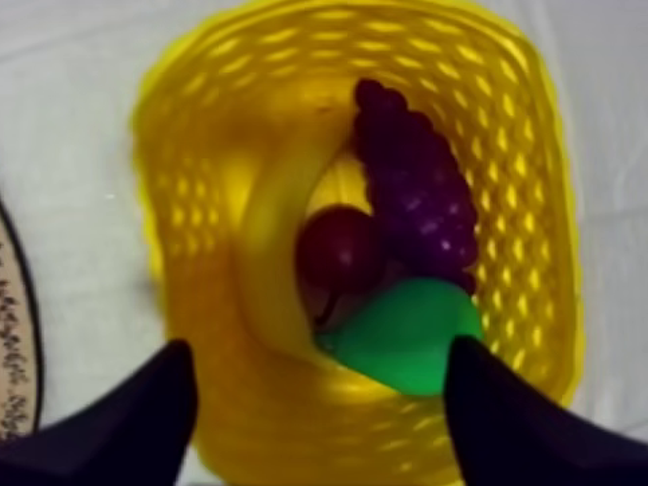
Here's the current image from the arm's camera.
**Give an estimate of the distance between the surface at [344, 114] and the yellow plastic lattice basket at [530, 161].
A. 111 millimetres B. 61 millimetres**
A.

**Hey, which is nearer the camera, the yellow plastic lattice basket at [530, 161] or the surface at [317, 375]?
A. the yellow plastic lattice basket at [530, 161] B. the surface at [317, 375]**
A.

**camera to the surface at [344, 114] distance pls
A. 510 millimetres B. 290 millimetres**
B.

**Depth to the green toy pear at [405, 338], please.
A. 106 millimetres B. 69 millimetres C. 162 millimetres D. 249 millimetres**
D.

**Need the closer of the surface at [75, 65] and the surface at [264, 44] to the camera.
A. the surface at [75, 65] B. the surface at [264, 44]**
B.

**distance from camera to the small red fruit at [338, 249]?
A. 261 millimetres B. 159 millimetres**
A.

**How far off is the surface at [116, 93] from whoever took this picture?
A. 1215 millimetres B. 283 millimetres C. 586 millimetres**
B.

